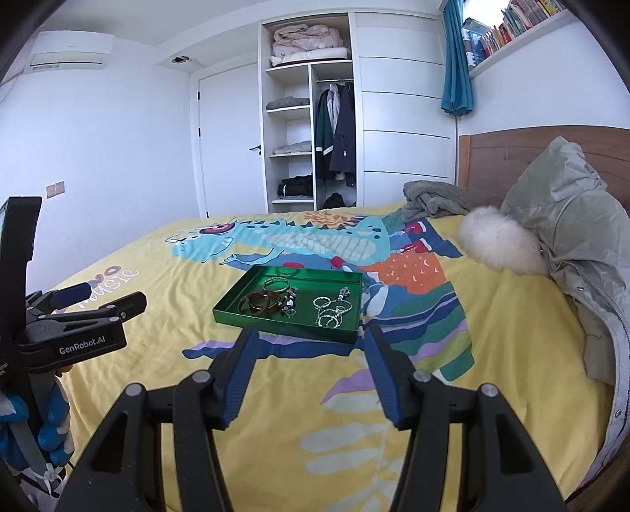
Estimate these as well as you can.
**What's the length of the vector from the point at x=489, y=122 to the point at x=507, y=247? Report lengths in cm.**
approx. 101.0 cm

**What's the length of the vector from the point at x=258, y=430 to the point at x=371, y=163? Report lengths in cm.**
approx. 167.2 cm

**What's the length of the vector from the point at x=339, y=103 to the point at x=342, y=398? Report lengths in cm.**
approx. 186.9 cm

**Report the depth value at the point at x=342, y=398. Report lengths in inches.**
approx. 12.1 in

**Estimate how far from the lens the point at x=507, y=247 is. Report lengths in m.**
approx. 0.379 m

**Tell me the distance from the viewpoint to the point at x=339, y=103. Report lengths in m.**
approx. 1.522 m

